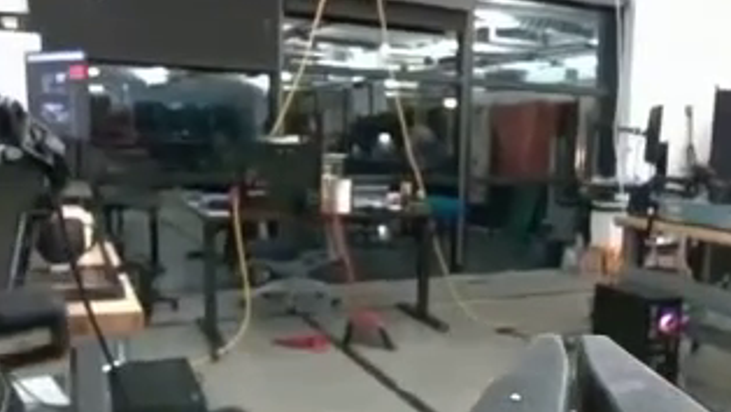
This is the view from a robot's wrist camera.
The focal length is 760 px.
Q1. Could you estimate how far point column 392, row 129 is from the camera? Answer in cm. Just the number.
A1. 512.2

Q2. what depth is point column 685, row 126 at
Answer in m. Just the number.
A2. 4.908

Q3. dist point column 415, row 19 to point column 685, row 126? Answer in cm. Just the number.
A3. 195.9

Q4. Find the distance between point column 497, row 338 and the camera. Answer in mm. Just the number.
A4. 4439

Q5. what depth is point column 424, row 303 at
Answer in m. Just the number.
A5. 4.961

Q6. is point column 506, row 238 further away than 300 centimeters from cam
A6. Yep

